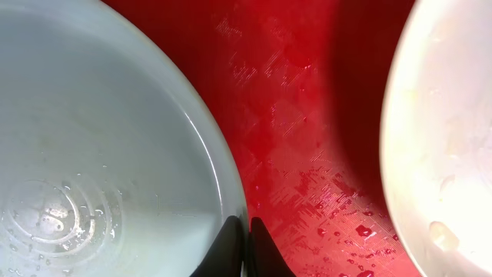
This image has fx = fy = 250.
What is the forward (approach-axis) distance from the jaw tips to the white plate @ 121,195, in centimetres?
2.1
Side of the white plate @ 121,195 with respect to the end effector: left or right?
left
